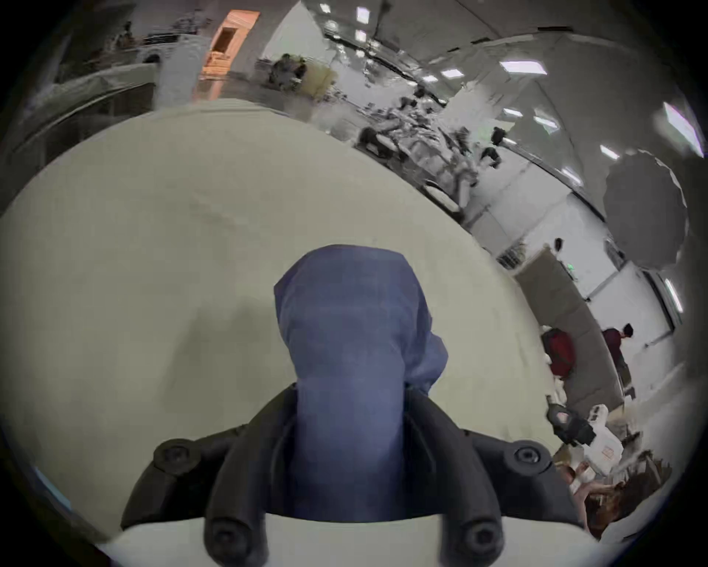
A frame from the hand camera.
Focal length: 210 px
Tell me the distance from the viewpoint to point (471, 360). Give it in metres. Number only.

0.335

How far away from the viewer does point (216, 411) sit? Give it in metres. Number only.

0.119

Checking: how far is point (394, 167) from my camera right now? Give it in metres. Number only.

3.364

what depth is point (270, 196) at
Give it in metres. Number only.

0.306

